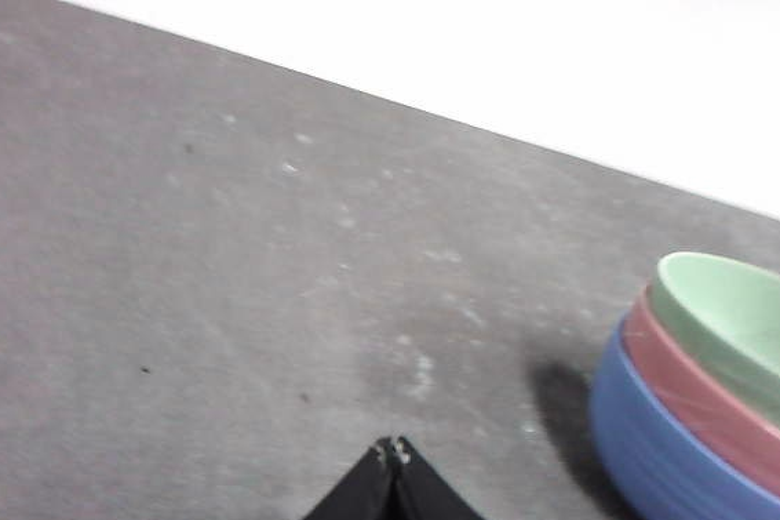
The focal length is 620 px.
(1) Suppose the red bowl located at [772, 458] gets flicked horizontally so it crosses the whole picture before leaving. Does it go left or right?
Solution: left
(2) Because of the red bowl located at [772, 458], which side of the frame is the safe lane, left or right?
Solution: left
